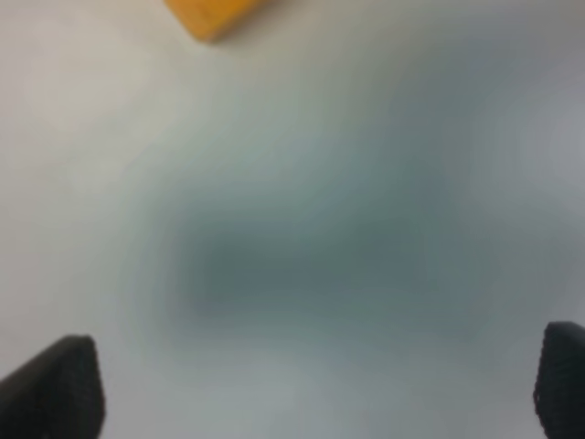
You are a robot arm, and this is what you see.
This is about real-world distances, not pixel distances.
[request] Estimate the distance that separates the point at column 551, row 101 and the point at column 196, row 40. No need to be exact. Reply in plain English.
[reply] My estimate is 11 cm.
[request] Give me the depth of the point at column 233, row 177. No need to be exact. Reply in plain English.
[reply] I'd estimate 18 cm.
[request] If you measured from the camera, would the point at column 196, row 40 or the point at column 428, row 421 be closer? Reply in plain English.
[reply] The point at column 196, row 40, it seems.
